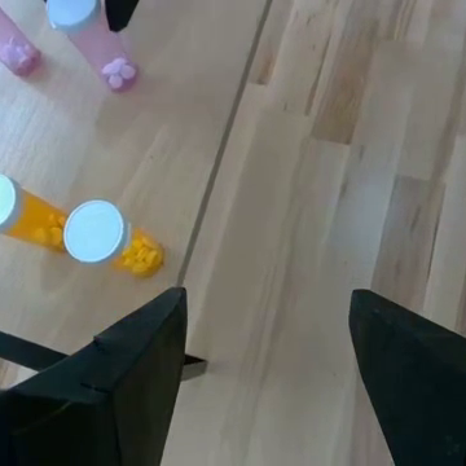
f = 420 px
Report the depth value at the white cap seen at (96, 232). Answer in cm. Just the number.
17.0
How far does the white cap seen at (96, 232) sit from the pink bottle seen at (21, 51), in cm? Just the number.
16.4
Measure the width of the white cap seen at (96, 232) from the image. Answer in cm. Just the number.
2.6
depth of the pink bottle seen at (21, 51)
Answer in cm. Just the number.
25.9
